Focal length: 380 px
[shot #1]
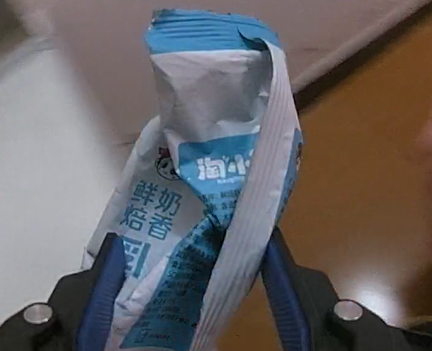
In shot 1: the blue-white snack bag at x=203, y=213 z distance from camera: 118 mm.
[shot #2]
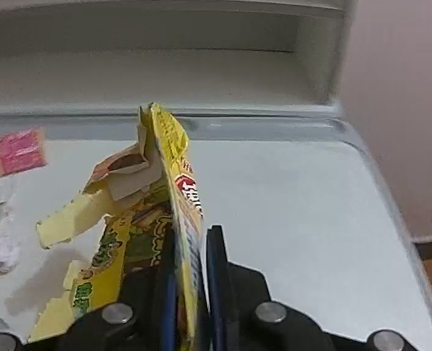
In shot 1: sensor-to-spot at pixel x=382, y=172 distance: 890 mm.
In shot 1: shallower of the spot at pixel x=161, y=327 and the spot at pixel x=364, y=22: The spot at pixel x=161, y=327.
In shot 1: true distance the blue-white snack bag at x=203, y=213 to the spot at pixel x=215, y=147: 21 mm.
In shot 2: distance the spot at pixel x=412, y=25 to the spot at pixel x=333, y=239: 471 mm.
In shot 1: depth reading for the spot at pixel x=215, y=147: 112 mm.
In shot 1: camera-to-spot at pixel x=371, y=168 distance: 909 mm.
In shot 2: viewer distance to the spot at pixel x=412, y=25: 551 mm.
